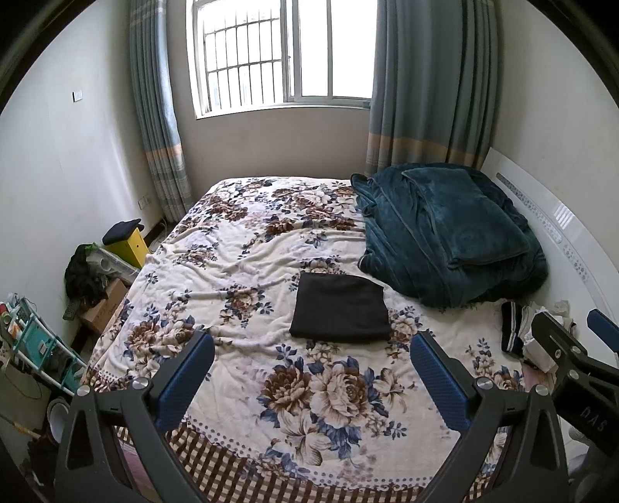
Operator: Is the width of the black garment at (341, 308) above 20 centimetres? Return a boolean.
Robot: True
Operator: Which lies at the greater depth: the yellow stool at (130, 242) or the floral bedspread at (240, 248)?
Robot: The yellow stool is farther.
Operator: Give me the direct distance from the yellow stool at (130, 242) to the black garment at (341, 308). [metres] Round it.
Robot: approx 1.54 metres
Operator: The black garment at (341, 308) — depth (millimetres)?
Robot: Maybe 753 millimetres.
